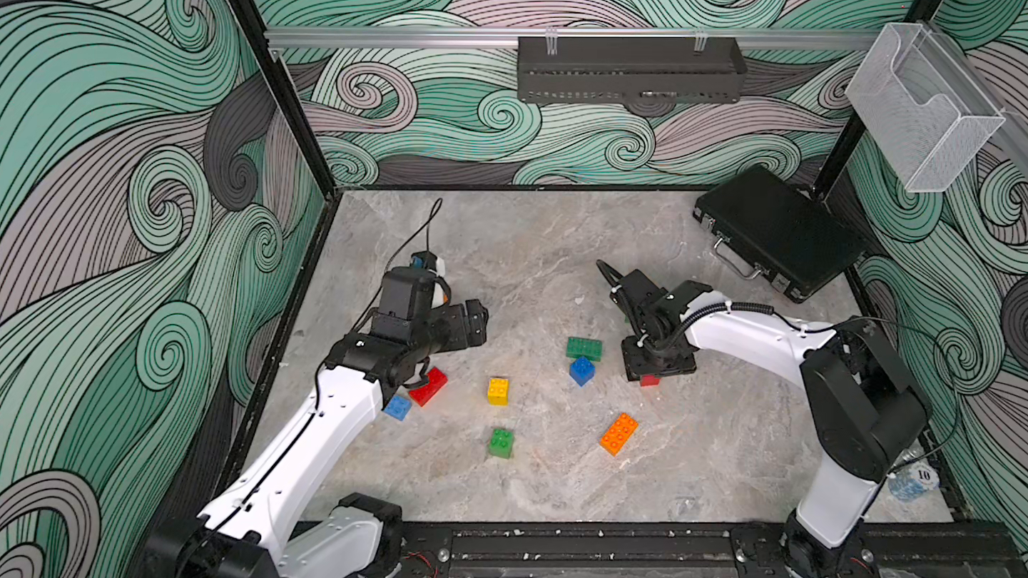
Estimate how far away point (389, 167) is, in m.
1.237
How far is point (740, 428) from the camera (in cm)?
87.4
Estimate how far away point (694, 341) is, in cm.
64.8
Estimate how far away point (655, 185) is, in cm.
127.6
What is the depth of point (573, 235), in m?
1.152
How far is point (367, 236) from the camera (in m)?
1.153
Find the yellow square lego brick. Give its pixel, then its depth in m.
(499, 389), 0.880 m
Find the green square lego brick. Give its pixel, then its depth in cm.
(500, 442), 82.1 cm
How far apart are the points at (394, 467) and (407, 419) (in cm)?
7.6
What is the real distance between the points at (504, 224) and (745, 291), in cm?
53.3
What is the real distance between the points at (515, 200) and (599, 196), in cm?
19.9
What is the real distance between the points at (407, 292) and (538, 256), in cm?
51.8
